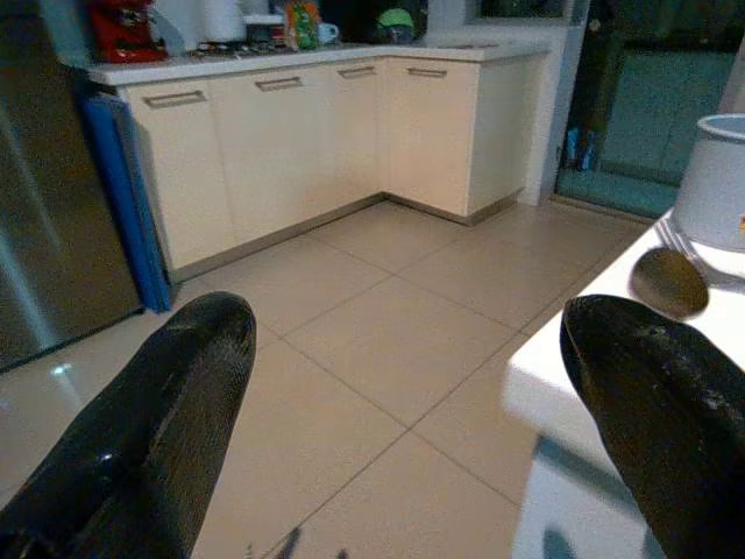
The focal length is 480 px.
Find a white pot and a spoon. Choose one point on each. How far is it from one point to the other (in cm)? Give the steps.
White pot: at (710, 206), depth ~ 32.8 cm
Spoon: at (666, 280), depth ~ 27.5 cm
Difference in the image plane ~ 8.0 cm
Depth difference = 32.8 - 27.5 = 5.3 cm
Straight-line distance = sqrt(difference in the image plane**2 + depth difference**2) = sqrt(8.0**2 + 5.3**2) = 9.6 cm
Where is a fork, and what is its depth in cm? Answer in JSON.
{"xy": [668, 232], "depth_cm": 35.1}
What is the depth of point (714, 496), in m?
0.062
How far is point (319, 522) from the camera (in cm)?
93.1
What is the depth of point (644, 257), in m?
0.293
